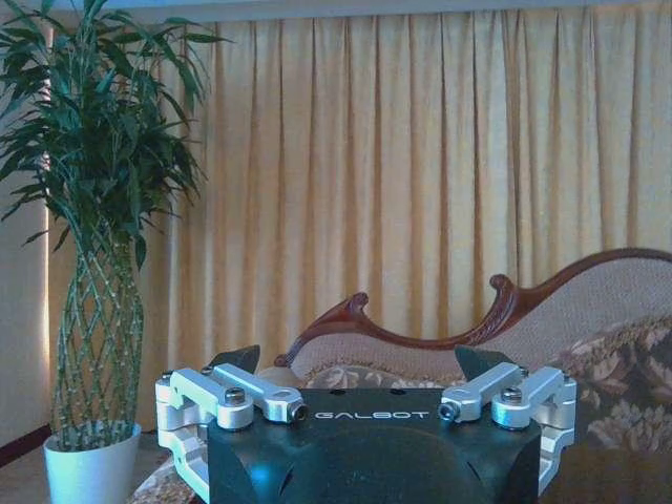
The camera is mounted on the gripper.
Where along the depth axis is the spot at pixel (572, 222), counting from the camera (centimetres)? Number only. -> 213.5
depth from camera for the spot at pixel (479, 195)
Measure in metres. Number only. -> 2.118
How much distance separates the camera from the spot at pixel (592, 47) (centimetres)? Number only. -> 213.9
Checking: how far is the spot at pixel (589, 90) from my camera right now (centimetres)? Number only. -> 213.2
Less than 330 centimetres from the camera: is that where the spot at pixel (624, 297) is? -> yep
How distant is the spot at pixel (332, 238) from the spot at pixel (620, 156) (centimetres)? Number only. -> 154.2
